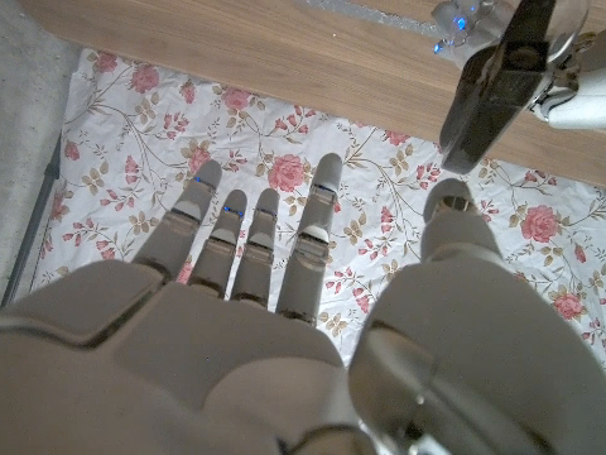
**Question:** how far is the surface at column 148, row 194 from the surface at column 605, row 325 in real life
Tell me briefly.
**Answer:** I get 106.5 cm.

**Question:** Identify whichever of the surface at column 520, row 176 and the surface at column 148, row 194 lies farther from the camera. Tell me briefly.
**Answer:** The surface at column 520, row 176 is farther.

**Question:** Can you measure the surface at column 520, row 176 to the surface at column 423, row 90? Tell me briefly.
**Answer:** Close to 35.8 cm.

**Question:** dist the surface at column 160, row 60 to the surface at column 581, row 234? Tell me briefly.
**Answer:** approx 99.5 cm

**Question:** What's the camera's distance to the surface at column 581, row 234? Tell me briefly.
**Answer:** About 70.7 cm.

